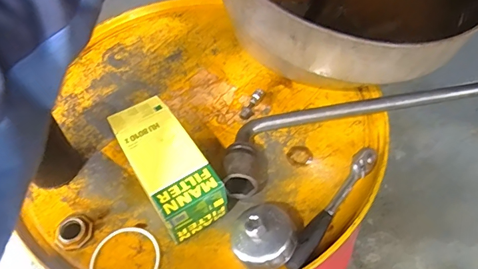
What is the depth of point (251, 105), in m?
0.64
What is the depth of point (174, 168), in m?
0.51
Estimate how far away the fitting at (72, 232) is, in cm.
54.1
